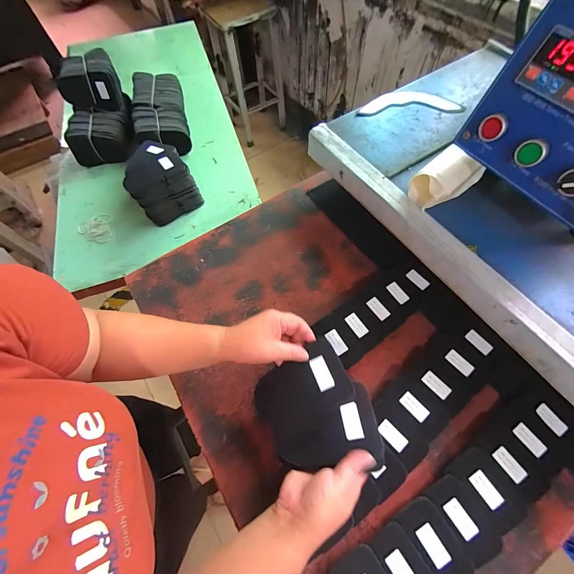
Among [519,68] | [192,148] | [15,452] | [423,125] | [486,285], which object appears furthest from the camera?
[192,148]

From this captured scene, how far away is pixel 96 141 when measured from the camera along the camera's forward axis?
2.432ft

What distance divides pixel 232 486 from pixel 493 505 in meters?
0.35

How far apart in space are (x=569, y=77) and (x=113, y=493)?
1.937 ft

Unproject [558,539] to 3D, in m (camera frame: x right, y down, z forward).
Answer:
(0.349, 0.324, 0.357)

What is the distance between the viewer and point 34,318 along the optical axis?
25.8 cm

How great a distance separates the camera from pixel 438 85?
0.58 meters

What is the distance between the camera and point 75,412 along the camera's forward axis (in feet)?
0.81

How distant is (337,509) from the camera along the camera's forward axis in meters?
0.29

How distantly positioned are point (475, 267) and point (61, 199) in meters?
0.95

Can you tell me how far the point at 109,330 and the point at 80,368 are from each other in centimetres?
6.3

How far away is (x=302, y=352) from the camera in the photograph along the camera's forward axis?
1.284 ft

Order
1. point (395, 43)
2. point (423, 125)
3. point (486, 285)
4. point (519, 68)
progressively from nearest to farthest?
point (519, 68) < point (486, 285) < point (423, 125) < point (395, 43)

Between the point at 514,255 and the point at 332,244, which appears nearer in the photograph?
the point at 514,255

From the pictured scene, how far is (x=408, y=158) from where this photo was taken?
1.608 ft

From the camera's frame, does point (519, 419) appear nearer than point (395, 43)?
Yes

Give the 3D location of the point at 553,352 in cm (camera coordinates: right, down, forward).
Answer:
(32.7, 8.1, 34.1)

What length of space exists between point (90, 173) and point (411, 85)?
85.0 centimetres

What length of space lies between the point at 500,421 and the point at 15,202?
2.21 metres

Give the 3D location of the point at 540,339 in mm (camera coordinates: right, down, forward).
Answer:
(316, 66, 347)

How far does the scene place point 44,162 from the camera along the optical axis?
1719 mm

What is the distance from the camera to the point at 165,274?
0.56m

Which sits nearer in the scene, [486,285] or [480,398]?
[486,285]
